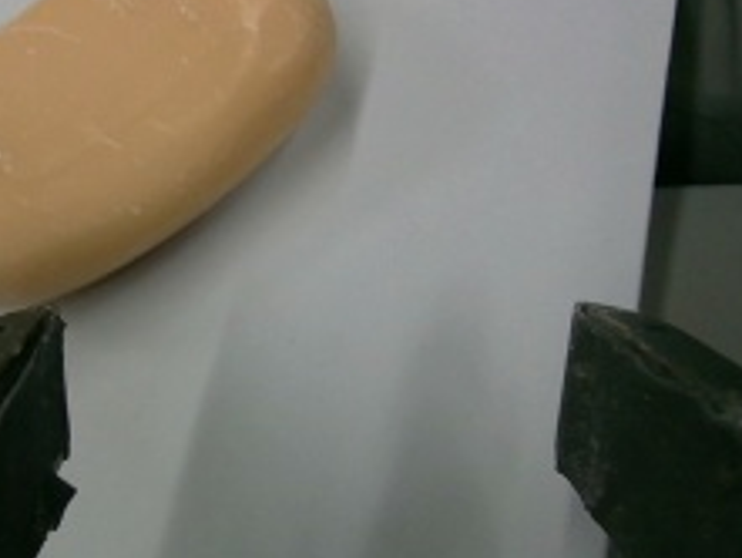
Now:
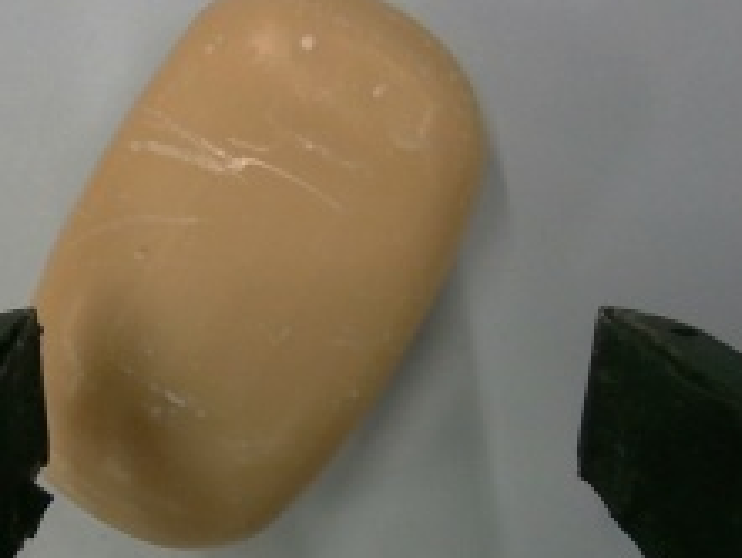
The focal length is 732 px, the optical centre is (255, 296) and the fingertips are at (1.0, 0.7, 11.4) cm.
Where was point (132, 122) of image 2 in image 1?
out of view
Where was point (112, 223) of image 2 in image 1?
[28, 27]
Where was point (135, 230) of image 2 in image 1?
[39, 35]
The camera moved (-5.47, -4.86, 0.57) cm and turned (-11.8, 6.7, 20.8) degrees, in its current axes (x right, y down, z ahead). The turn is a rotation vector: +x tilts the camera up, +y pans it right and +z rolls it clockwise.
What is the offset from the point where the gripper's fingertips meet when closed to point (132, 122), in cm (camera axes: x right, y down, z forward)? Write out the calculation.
Match in image 1: out of view, so can't triangulate
Estimated depth ~ 12.3 cm
Right of the camera = (x - centre x) * depth / focal length = (132 - 255) * 12.3 / 732 = -2.1 cm
Down from the camera = (y - centre y) * depth / focal length = (122 - 296) * 12.3 / 732 = -2.9 cm
From the fingertips = (right, down, depth) - fingertips = (-2.1, -2.9, 12.3) - (1.0, 0.7, 11.4) = (-3.1, -3.6, 0.9) cm
Is that point where the fingertips would close? no
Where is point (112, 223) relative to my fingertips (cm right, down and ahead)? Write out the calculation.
Match in image 1: (28, 27)
Lens distortion: small
Without the rotation = (28, 27) rotated by (11.8, -6.7, -20.8) degrees = (-220, -43)
Parallax in x = -220 - 112 = -332 px
Pixels from centre = -220 - 255 = -475 px
Depth = (focal length * move right - pixels from centre * move ahead) / parallax = (732 * (-5.47) - (-475) * 0.57) / (-332) = (-4004.04 - (-270.75)) / (-332) = -3733.29 / (-332) = 11.2 cm
Right of the camera = (x - centre x) * depth / focal length = (112 - 255) * 11.2 / 732 = -2.2 cm
Down from the camera = (y - centre y) * depth / focal length = (223 - 296) * 11.2 / 732 = -1.1 cm
From the fingertips = (right, down, depth) - fingertips = (-2.2, -1.1, 11.2) - (1.0, 0.7, 11.4) = (-3.2, -1.8, -0.2) cm
Is that point where the fingertips would close? no
